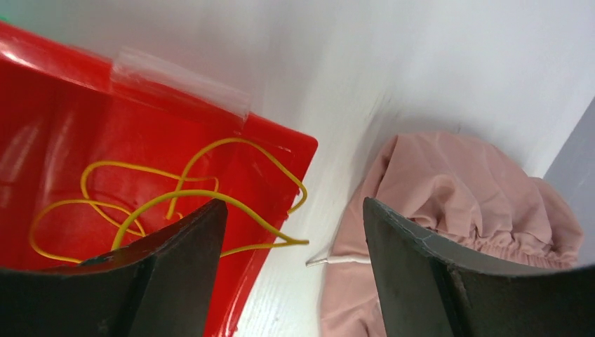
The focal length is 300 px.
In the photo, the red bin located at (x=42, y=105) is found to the left of the gripper.
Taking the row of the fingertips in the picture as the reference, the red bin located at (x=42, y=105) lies above it.
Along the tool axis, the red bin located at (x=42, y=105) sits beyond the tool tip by 3.7 cm.
